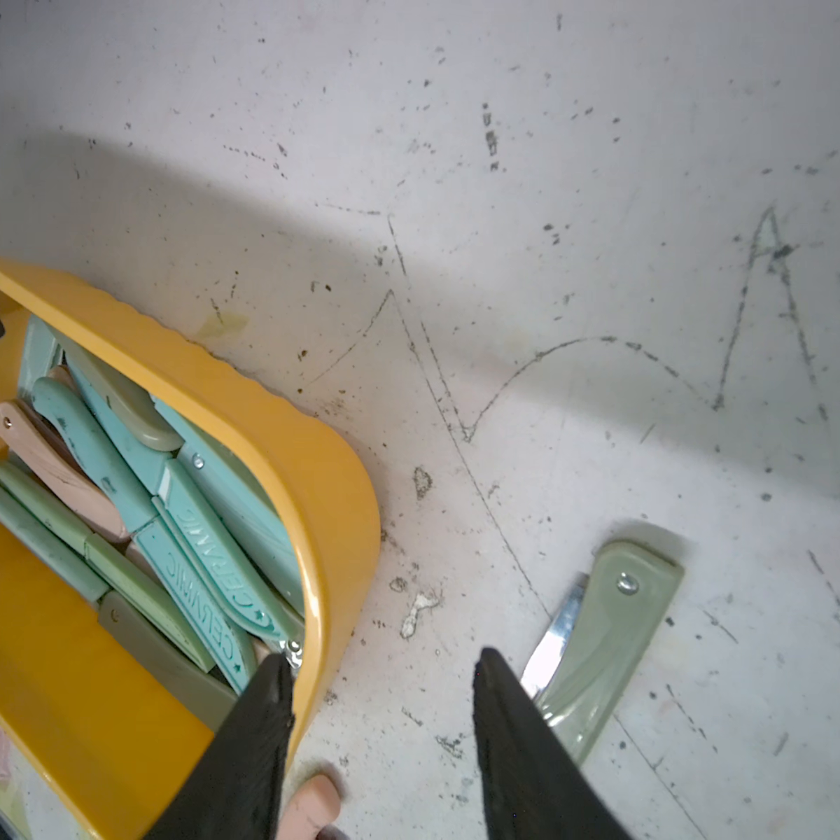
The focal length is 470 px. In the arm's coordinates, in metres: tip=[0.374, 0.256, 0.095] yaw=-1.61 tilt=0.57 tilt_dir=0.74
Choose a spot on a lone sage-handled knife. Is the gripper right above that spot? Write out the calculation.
Lone sage-handled knife: pixel (612, 639)
Going straight down, the gripper lands at: (470, 552)
Error right in the picture ≈ 0.046 m
Error up in the picture ≈ -0.016 m
Picture right, in the arm's axes = (cos(yaw), sin(yaw)) = (cos(-1.61), sin(-1.61)) = (-0.039, -0.999)
Picture up, in the arm's axes = (-sin(yaw), cos(yaw)) = (0.999, -0.039)
Move = error right * picture right + error up * picture up = 0.046 * (-0.039, -0.999) + (-0.016) * (0.999, -0.039) = (-0.018, -0.045) m
Target = tip + move = (0.374, 0.256) + (-0.018, -0.045) = (0.356, 0.211) m
Length of the move = sqrt((-0.018)^2 + (-0.045)^2) = 0.048 m
Lined up (within 0.02 m)? 0.048 >= 0.02, so no
